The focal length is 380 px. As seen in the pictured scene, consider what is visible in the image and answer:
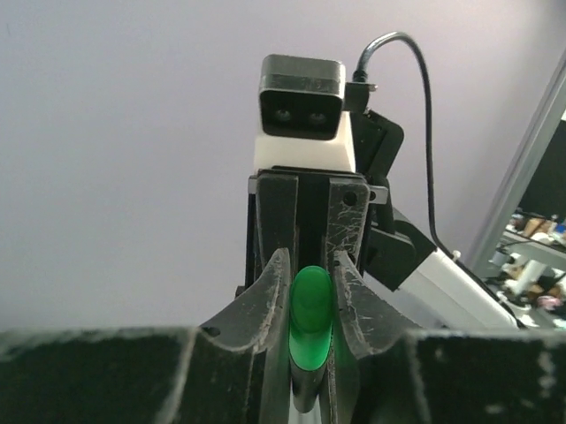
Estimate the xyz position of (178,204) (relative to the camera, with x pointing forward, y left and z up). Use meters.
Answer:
(0.685, 0.182, 0.013)

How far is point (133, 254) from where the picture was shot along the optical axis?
721 millimetres

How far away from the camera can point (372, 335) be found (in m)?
0.071

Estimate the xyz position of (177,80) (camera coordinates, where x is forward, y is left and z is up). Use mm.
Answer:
(606, 162, 204)

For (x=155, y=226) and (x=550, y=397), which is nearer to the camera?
(x=550, y=397)

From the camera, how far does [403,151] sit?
0.645 m

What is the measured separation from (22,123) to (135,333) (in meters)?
0.731

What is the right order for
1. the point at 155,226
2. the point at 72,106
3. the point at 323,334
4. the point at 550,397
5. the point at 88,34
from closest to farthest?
the point at 550,397 < the point at 323,334 < the point at 88,34 < the point at 72,106 < the point at 155,226

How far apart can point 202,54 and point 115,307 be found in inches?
19.74

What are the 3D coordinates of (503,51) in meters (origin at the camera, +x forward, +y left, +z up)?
(0.584, -0.359, 0.261)

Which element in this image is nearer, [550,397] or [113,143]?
[550,397]

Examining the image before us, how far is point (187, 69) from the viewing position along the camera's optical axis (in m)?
0.599

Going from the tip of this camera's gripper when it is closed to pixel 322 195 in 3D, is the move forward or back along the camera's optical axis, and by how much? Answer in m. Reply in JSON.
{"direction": "forward", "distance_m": 0.046}

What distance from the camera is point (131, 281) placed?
2.434ft

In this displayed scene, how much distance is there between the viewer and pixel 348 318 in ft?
0.271

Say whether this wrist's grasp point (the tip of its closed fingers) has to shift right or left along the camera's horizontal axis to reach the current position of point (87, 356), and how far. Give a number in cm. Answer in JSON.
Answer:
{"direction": "left", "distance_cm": 2.9}

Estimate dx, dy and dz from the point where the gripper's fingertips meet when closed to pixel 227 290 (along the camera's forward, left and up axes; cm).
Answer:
(60.3, 11.8, -13.4)

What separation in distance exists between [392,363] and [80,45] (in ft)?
2.246

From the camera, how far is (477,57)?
1.931ft

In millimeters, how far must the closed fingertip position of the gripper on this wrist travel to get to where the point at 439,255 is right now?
203

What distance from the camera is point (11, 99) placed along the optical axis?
2.029 feet

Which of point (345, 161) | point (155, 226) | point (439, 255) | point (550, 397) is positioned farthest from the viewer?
point (155, 226)

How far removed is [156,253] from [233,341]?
0.691m

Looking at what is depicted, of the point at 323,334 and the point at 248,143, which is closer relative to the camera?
the point at 323,334

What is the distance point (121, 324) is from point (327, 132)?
28.14 inches

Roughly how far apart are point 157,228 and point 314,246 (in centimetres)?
56.0

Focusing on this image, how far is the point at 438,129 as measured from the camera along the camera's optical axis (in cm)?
63.3
